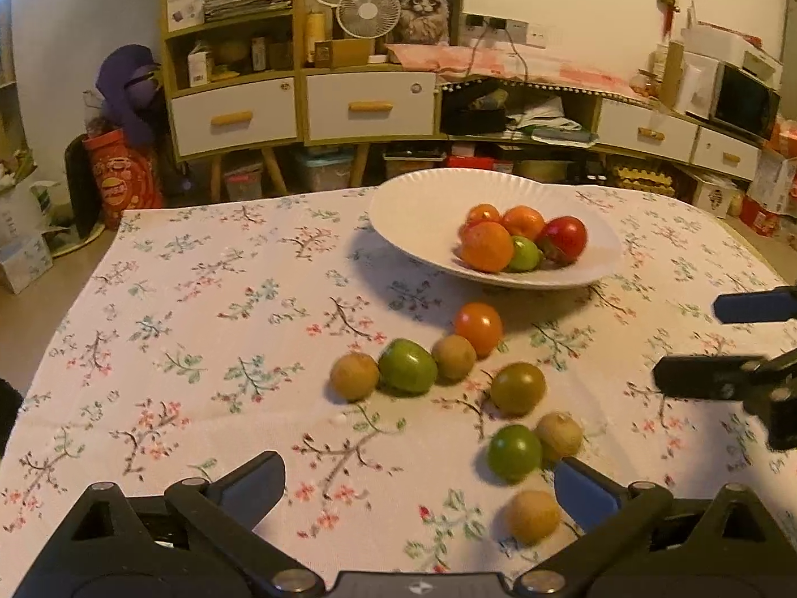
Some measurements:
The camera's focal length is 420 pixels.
- Suppose a tracker confused the two and placed the tan fruit near [534, 513] at the green fruit near [408, 368]'s location. In the image, is its error toward the right or left? Format: JSON
- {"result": "left"}
- Would the centre of the photo get closer to the tan fruit near [534, 513] if the tan fruit near [534, 513] were nudged slightly leftward? Format: JSON
- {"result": "yes"}
- Stretching a string straight from the camera to each, which of the tan fruit near [534, 513] or the orange tomato near [478, 322] needs more string? Format: JSON
- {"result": "the orange tomato"}
